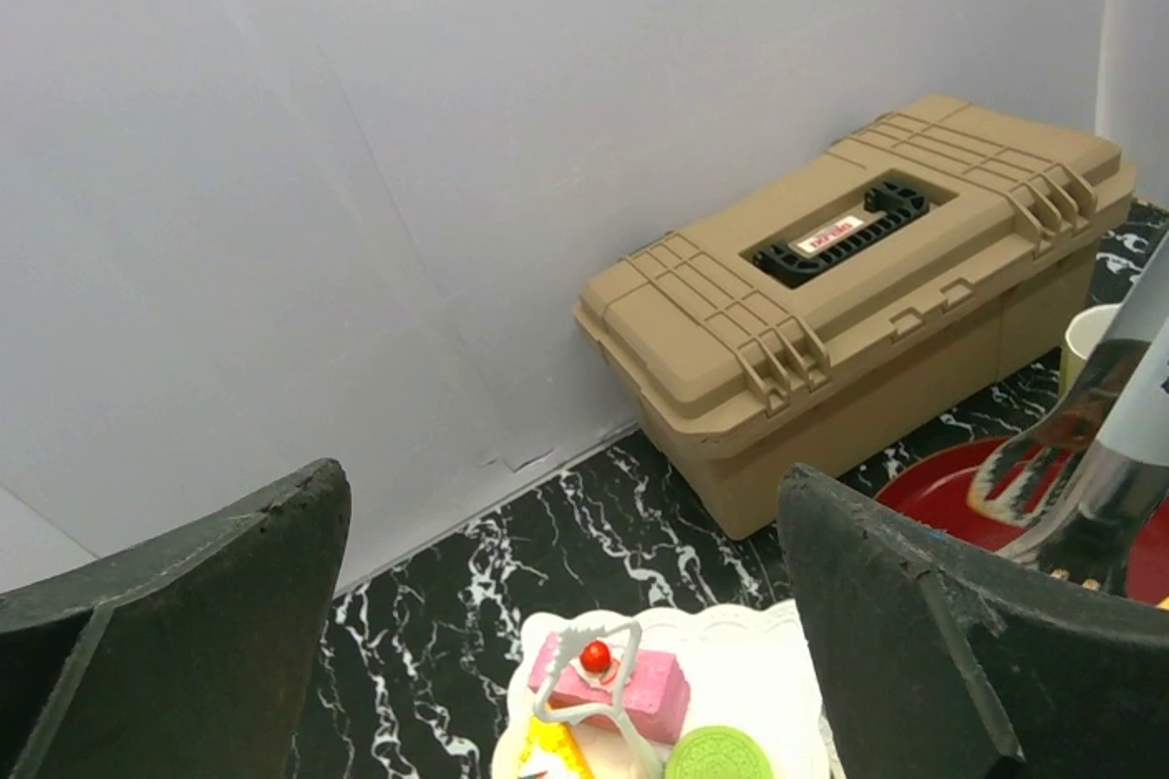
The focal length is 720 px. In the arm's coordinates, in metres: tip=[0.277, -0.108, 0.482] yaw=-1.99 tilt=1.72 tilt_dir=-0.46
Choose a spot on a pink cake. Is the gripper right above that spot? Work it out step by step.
Pink cake: pixel (655, 691)
Going straight down, the gripper lands: below the image
Gap right in the image ≈ -0.019 m
Gap up in the image ≈ 0.041 m
Image right, in the arm's axes = (cos(yaw), sin(yaw)) = (cos(-1.99), sin(-1.99)) = (-0.407, -0.913)
Image up, in the arm's axes = (-sin(yaw), cos(yaw)) = (0.913, -0.407)
Move = gap right · image right + gap up · image up = -0.019 · (-0.407, -0.913) + 0.041 · (0.913, -0.407) = (0.045, 0.001) m
Goal = tip + move = (0.277, -0.108) + (0.045, 0.001) = (0.322, -0.107) m
Distance to move = √(0.045² + 0.001²) = 0.045 m
Lined up (within 0.02 m)? 0.045 ≥ 0.02, so no
